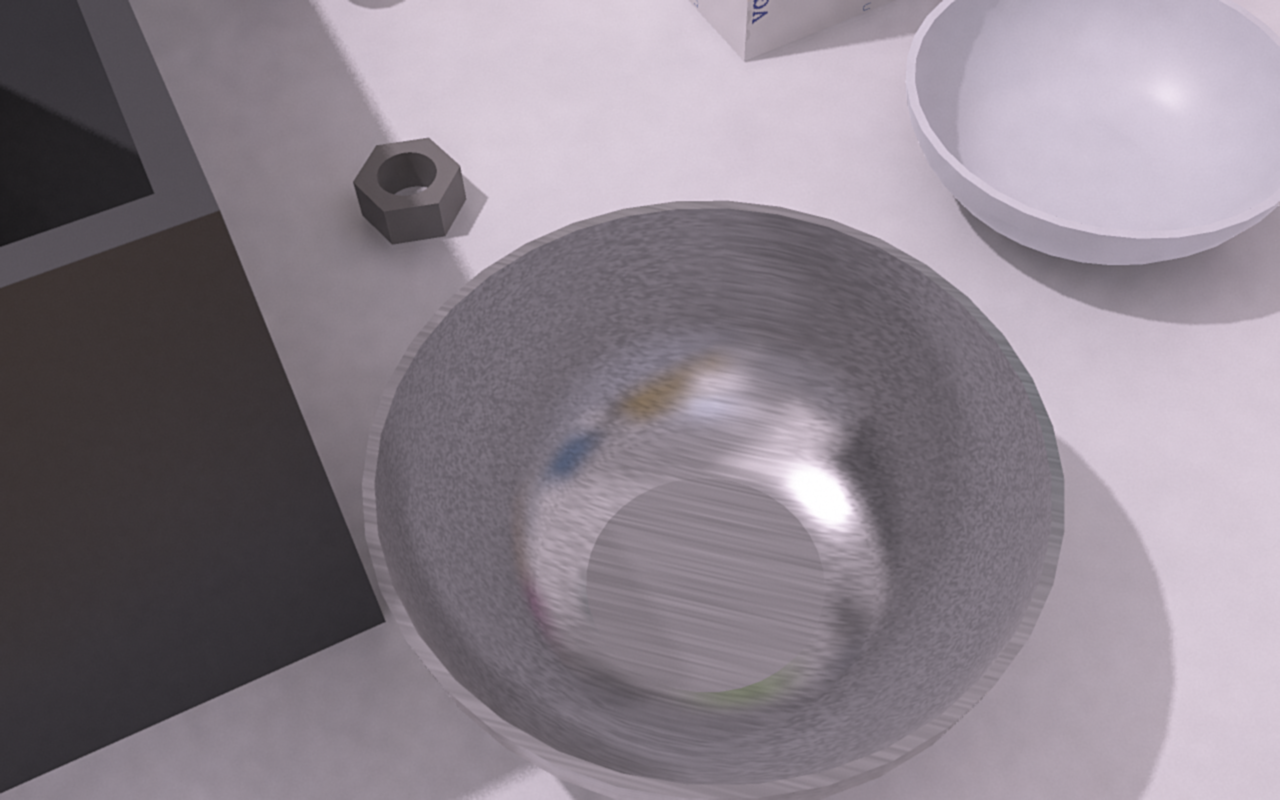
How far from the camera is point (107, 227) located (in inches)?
9.34

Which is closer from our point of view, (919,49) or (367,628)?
(367,628)

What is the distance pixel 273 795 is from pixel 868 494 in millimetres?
183

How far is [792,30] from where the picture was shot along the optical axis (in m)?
0.511

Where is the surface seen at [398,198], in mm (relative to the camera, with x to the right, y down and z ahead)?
(-82, -68, 450)

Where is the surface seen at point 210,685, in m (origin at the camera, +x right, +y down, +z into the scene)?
(-0.116, 0.077, 0.360)

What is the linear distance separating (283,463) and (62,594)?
5.8 cm

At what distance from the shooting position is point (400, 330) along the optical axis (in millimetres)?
439

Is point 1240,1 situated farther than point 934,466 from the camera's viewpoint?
Yes

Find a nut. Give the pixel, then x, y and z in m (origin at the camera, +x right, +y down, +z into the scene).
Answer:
(405, 173), at (-0.083, -0.080, 0.470)

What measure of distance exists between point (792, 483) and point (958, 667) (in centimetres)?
8.6

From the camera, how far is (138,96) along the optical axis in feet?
0.842

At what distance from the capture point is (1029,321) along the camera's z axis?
43.6cm

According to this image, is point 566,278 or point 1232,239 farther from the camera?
point 1232,239

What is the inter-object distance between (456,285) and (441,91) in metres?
0.097

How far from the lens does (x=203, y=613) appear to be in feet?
1.091

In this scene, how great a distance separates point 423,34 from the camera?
52.3 centimetres

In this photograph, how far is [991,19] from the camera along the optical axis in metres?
0.480
